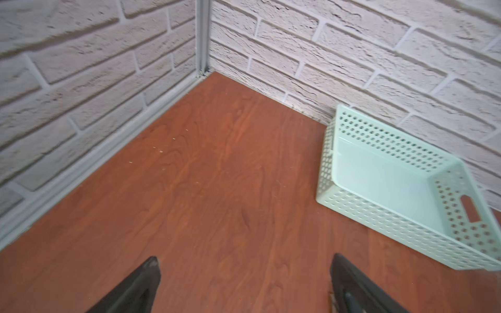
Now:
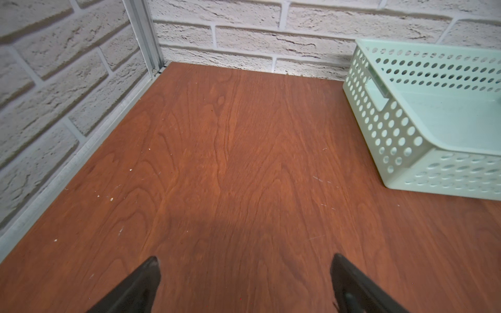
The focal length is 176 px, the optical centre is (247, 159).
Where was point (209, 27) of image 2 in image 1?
[247, 57]
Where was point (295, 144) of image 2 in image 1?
[275, 157]
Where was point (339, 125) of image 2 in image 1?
[308, 156]
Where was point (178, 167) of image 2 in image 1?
[200, 147]
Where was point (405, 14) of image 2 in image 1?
[379, 98]
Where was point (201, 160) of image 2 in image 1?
[215, 147]
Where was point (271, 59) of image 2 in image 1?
[284, 93]
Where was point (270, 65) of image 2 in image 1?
[282, 96]
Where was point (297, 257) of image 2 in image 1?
[249, 215]
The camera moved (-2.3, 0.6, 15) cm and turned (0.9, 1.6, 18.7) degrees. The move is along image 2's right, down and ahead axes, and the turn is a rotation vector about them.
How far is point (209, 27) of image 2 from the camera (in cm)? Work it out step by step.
Same point in image 1: (247, 57)
Lens distortion: small, but non-square pixels can throw off triangulation
Estimated depth ≈ 37.4 cm
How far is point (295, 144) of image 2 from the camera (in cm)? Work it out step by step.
Same point in image 1: (275, 157)
Lens distortion: small
With the camera's turn undone = (275, 157) rotated by (-0.9, -1.6, -18.7) degrees = (268, 152)
Disparity in x = 268 - 295 = -27 px
Pixels from centre = 268 - 247 = 21 px
Depth = (focal length * move right - pixels from centre * move ahead) / disparity = (176 * (-2.3) - 21 * 15) / (-27) = (-404.8 - 315) / (-27) = -719.8 / (-27) = 26.7 cm
